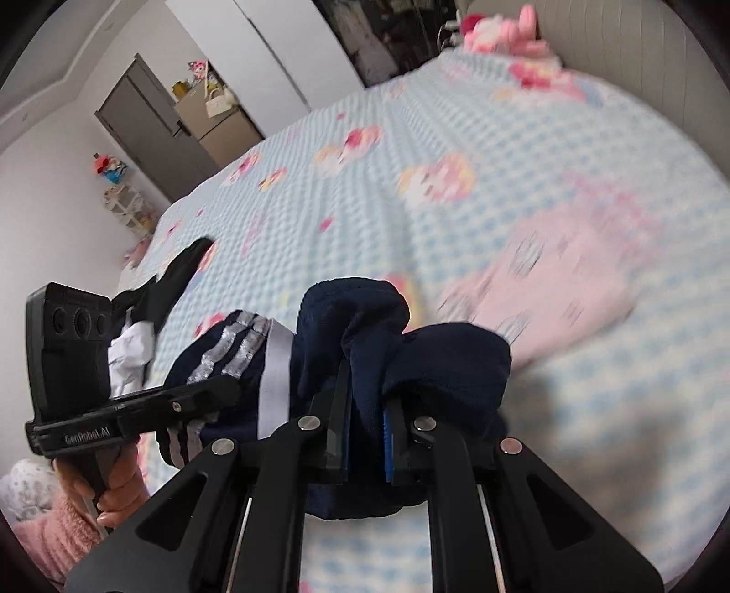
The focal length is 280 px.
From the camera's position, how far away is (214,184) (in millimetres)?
1081

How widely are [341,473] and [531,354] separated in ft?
0.613

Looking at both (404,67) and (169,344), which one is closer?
(169,344)

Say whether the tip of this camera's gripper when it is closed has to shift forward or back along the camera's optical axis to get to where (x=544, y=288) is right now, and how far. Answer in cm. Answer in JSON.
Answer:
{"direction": "forward", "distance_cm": 6.4}

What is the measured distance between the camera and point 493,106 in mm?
371

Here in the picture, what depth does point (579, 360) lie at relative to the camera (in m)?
0.154

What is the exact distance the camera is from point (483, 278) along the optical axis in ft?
0.881

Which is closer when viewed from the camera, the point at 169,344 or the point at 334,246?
the point at 334,246

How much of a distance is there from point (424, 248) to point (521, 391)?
0.219 metres

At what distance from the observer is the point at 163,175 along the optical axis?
7.280ft

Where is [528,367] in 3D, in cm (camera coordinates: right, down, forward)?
(12.7, 5.4, 18.3)

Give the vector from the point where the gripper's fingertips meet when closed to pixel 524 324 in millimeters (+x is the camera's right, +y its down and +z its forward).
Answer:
(129, -15, 68)

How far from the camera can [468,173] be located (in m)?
0.361

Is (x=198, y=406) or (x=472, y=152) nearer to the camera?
(x=198, y=406)

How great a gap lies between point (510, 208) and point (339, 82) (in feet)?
5.912

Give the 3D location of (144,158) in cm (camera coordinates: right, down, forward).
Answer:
(-231.6, -147.5, 202.0)

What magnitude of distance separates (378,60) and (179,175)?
7.335 feet

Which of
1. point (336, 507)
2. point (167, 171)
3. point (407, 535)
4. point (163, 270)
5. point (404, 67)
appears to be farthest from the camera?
point (167, 171)

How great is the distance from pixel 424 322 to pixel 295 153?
76.0 centimetres

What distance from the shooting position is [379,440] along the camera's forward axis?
86 millimetres

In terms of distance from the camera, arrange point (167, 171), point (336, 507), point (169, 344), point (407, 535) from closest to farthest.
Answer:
point (336, 507) → point (407, 535) → point (169, 344) → point (167, 171)

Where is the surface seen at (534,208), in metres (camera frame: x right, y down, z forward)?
(0.187, -0.098, 0.254)

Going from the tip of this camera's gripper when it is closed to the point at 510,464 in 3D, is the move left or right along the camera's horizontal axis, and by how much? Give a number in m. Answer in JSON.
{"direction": "right", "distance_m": 0.036}

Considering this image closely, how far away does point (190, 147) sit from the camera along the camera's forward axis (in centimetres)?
204.5

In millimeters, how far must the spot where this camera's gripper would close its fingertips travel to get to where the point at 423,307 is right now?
179

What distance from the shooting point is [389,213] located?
419 mm

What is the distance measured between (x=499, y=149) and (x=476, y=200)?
103 millimetres
